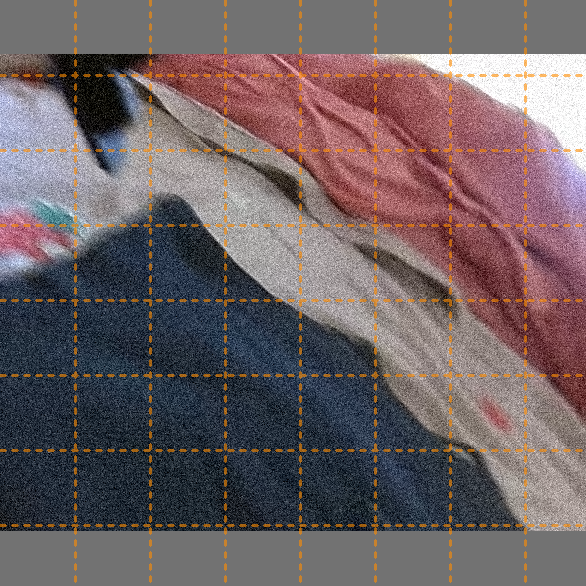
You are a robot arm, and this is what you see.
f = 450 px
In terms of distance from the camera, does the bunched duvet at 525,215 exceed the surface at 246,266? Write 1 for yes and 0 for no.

1

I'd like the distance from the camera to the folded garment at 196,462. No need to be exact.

11 cm

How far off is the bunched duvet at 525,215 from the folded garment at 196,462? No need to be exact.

62 cm

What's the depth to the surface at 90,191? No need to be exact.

26 cm

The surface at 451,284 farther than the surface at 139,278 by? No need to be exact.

35 cm

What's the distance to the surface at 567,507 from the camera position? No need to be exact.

38 cm

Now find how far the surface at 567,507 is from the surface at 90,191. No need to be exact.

53 cm

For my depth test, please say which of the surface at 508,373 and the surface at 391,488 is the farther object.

the surface at 508,373

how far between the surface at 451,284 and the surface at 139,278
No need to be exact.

43 cm

